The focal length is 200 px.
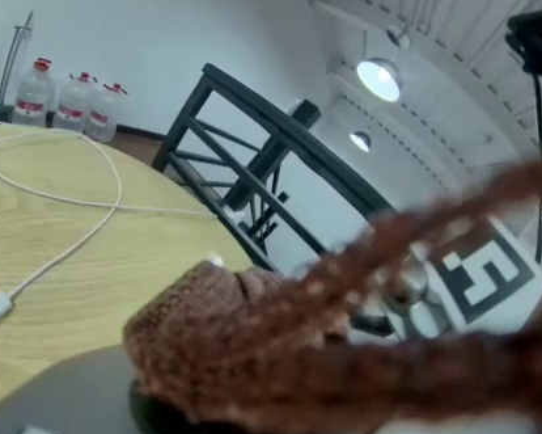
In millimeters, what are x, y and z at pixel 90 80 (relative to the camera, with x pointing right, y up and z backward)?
(-1240, 980, -893)

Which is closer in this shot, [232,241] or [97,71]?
[232,241]

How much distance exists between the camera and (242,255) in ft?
1.206

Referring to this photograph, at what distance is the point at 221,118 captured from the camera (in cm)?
217.1

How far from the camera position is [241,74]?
191.2 centimetres

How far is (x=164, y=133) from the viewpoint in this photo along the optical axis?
5.950 ft

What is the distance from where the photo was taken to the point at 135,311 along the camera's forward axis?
16.0cm

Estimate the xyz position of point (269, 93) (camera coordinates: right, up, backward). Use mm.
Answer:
(-4, 1699, -2469)

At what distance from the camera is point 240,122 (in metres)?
2.427

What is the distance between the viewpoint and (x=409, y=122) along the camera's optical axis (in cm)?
272.4

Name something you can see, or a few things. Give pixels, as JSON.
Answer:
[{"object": "cloth", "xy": [228, 333]}]

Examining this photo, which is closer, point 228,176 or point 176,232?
point 176,232

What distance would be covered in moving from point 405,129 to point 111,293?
12.604 ft

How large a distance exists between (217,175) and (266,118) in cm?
197.5

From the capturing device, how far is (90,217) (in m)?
0.190

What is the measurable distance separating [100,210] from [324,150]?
0.533 m

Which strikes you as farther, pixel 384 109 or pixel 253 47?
pixel 384 109

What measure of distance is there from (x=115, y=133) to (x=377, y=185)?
4330 mm
